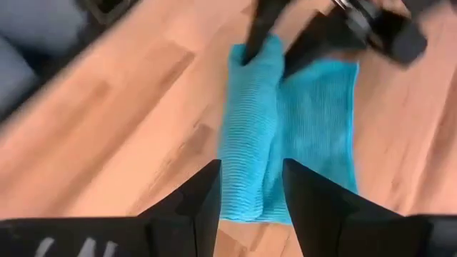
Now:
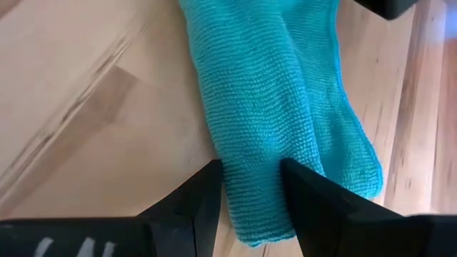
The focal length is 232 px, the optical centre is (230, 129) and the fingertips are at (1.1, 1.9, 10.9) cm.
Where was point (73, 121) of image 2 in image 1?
[180, 153]
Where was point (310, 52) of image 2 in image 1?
[325, 111]
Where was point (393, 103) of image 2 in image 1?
[423, 140]
